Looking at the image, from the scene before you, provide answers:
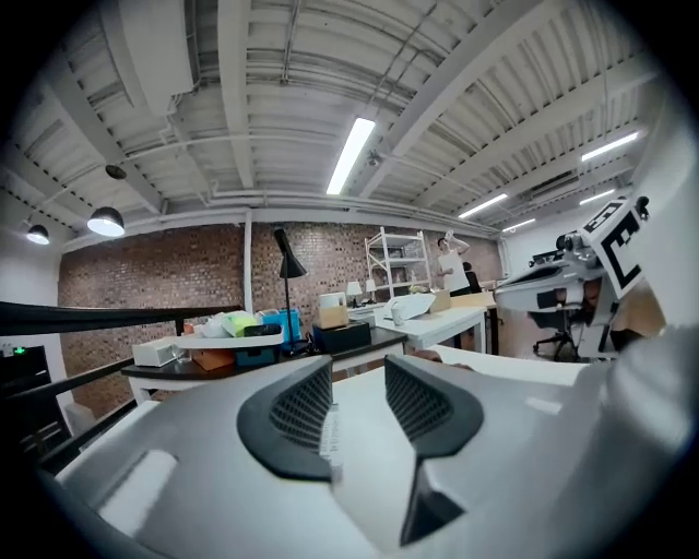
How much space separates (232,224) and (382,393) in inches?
128.33

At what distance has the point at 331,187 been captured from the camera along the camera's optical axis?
203.7 cm

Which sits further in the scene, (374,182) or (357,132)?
(374,182)

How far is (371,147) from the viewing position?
206.4 cm

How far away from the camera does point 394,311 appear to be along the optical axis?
31.98 inches

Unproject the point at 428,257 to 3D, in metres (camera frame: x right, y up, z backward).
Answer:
(1.880, 0.466, -3.948)

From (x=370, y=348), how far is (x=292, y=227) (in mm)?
2758

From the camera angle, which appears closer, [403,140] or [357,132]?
[357,132]

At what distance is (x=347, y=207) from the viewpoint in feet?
10.529

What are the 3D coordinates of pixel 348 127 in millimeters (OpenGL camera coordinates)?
(-64, 1885, -1682)

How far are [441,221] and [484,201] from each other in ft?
4.133

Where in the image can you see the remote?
[327,430]

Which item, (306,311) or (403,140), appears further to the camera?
(306,311)

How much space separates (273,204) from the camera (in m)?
2.707

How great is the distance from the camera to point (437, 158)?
2285 millimetres

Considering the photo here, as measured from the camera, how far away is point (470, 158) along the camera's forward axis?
2195 mm

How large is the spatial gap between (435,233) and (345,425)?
4.819 metres

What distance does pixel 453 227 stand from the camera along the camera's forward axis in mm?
4516
